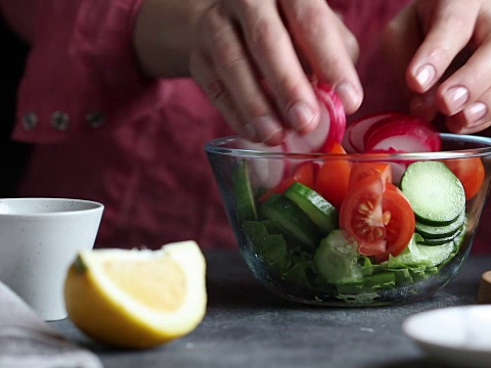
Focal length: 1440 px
| Distance (the clear glass bowl @ (340, 261), the sliced tomato @ (377, 218)) | 1.2 inches |
| the clear glass bowl @ (340, 261) depth from viewpoint | 28.9 inches |
| camera-to-sliced tomato @ (377, 218) distance | 28.4 inches |
